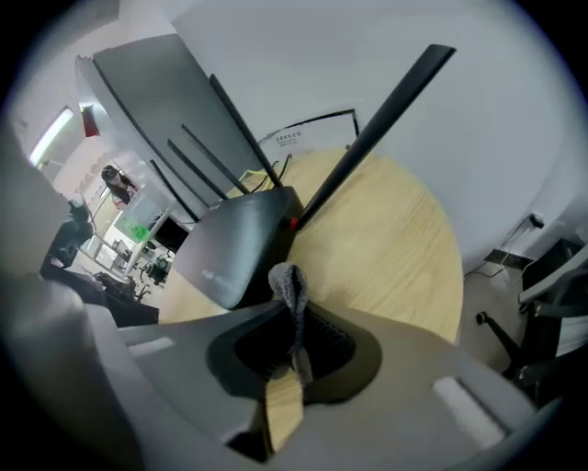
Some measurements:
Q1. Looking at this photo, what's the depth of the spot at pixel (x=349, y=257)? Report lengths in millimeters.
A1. 139 millimeters

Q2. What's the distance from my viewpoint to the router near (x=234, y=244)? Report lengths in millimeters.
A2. 164 millimeters

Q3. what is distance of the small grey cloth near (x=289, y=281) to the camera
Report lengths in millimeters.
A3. 100 millimeters

